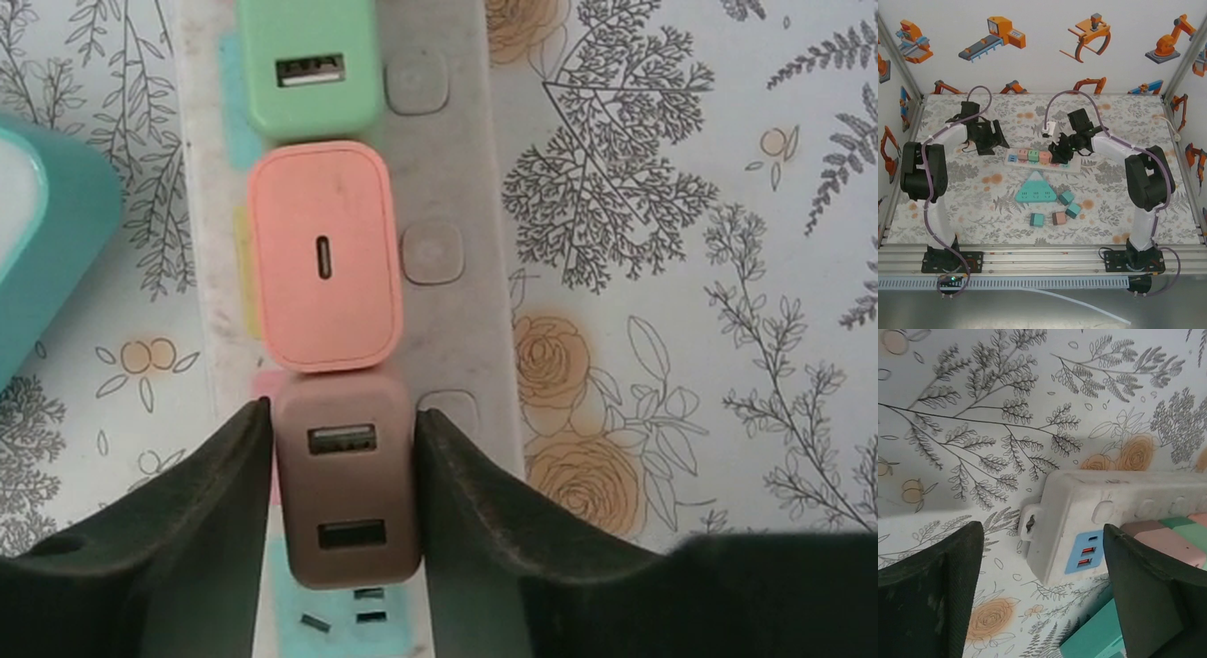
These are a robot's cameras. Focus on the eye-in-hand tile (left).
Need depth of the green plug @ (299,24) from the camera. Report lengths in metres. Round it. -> 0.13 metres from the camera.
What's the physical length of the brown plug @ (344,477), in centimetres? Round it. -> around 4 centimetres
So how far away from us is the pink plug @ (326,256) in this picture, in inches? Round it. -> Close to 5 inches.
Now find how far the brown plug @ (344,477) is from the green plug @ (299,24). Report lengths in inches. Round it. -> Looks like 3 inches.
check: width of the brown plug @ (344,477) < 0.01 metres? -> no
